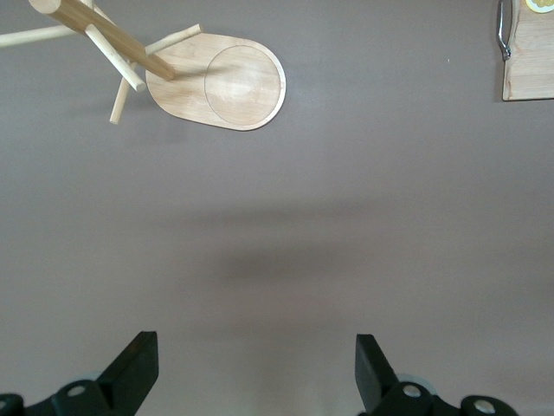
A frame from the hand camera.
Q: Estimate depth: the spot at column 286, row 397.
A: Around 65.7 centimetres.
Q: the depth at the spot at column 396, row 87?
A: Around 53.0 centimetres.
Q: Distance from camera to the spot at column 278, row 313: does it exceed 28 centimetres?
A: Yes.
